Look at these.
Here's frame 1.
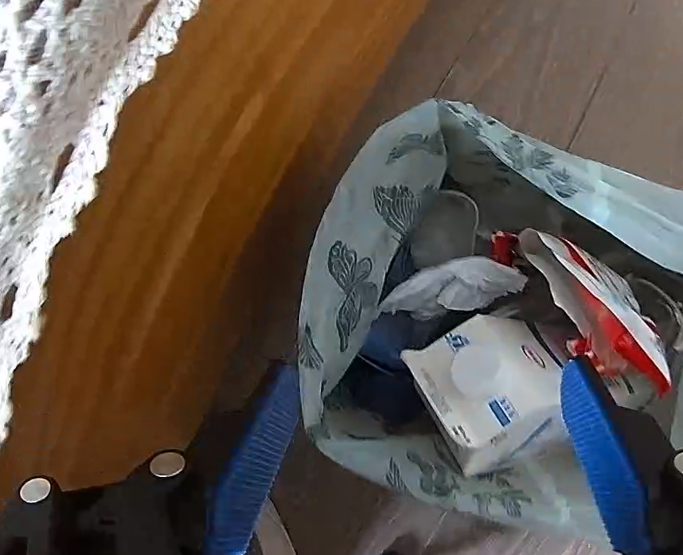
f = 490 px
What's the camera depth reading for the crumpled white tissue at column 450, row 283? 29.3 cm
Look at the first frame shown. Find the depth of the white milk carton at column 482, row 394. 24.2 cm
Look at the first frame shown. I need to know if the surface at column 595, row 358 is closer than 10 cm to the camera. Nope
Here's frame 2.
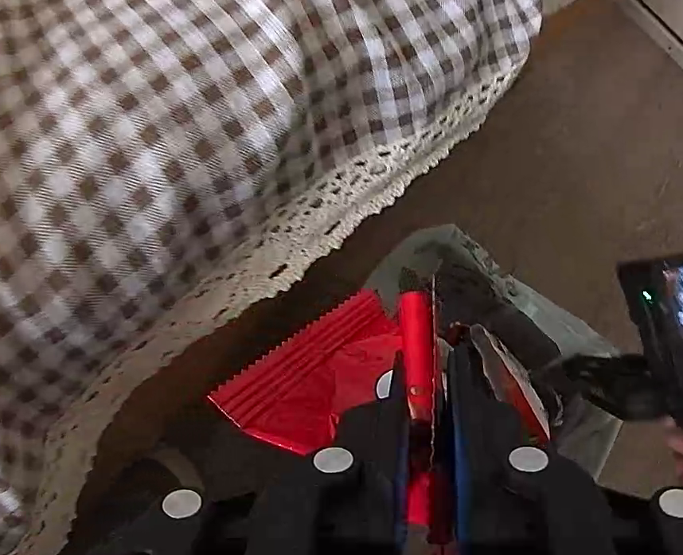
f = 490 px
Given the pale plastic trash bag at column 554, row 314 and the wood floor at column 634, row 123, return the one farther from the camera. The wood floor
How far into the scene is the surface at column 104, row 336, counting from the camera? 15.3 cm
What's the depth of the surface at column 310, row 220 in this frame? 21.2 cm
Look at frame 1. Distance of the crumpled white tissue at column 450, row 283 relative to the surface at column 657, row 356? 13.6 cm
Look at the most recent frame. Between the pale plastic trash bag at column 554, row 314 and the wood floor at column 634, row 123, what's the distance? 61.8 cm
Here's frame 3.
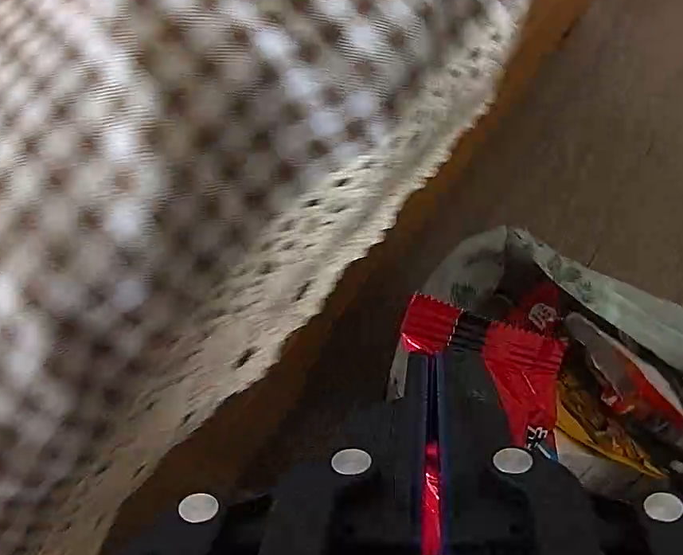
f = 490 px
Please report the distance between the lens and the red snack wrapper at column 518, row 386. 13.5 cm
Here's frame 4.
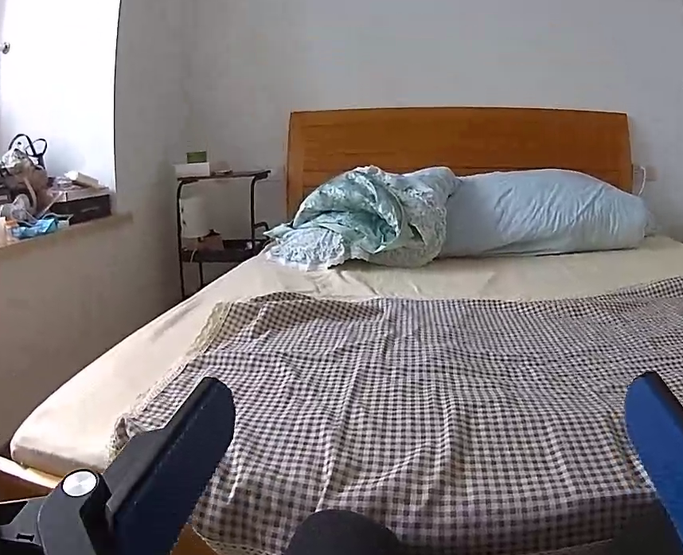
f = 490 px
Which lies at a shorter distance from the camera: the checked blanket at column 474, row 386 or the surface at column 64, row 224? The checked blanket at column 474, row 386
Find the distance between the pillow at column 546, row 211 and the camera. 164.3 cm
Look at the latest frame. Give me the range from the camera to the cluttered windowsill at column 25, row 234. 138.6 cm
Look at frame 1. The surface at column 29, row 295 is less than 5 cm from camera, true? Nope
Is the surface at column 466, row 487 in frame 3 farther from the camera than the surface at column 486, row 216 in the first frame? Nope
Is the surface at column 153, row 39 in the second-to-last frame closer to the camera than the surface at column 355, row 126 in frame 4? Yep
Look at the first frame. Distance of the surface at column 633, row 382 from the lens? 28.5 cm
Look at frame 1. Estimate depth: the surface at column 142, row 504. 7.1 cm
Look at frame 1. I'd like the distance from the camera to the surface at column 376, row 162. 23.1 cm
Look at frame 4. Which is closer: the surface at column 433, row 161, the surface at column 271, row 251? The surface at column 271, row 251
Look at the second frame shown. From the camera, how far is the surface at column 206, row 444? 53.4 cm
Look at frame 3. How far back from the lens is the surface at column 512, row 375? 13.7 cm
